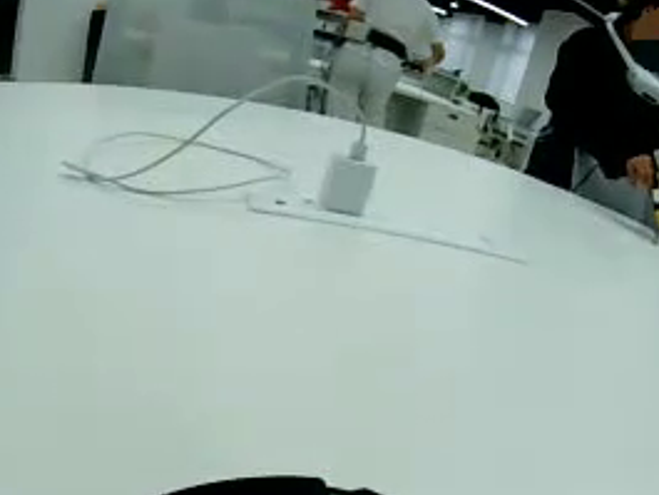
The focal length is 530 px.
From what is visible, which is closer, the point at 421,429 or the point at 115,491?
the point at 115,491

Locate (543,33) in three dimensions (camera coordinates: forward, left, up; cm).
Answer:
(597.5, -270.0, 285.7)

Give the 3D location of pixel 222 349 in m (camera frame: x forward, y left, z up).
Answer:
(0.259, 0.054, -0.051)

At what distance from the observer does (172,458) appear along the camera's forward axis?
0.610 ft

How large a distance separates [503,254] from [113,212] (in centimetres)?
39.0

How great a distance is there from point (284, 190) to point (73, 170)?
20.4 centimetres

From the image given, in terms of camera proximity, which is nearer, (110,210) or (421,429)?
(421,429)

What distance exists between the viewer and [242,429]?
21.2 centimetres

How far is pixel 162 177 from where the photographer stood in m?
0.47

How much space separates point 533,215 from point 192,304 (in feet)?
2.16

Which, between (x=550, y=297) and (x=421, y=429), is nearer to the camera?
(x=421, y=429)

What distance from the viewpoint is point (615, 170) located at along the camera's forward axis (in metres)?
1.27

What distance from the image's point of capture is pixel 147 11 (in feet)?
3.15

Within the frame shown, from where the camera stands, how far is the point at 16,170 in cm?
42.1

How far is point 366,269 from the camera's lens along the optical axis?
0.40 meters

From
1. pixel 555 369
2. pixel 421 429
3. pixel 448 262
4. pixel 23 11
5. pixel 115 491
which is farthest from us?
pixel 23 11

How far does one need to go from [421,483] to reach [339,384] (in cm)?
6.9

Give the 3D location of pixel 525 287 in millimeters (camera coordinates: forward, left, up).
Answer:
(486, -190, -31)

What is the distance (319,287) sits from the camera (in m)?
0.35

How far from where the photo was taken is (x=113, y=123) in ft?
2.08

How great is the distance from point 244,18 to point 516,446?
1021 millimetres

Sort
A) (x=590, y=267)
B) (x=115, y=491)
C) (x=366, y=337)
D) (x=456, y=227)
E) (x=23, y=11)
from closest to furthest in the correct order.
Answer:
1. (x=115, y=491)
2. (x=366, y=337)
3. (x=456, y=227)
4. (x=590, y=267)
5. (x=23, y=11)

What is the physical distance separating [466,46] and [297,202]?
6845 mm
